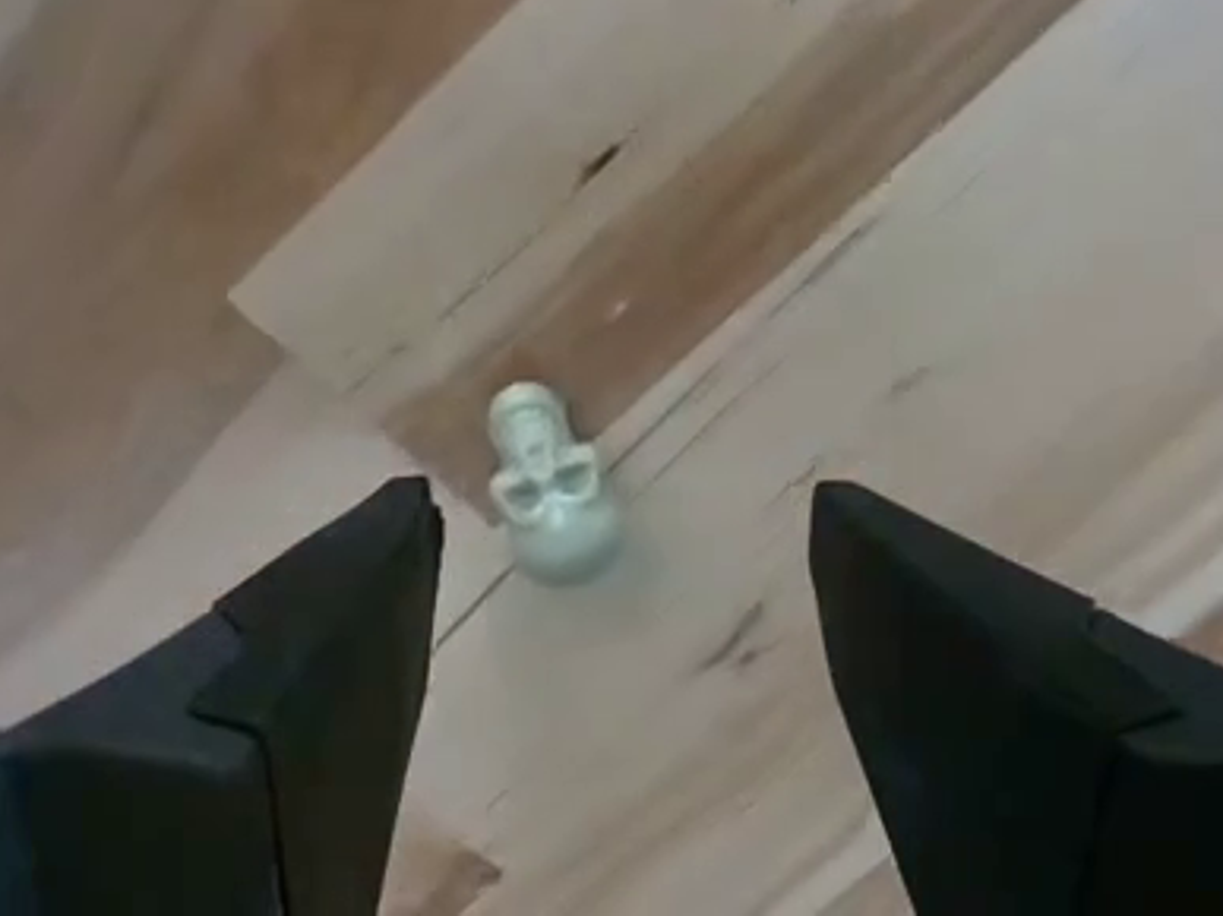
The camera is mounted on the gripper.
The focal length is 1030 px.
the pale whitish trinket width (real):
0.013 m
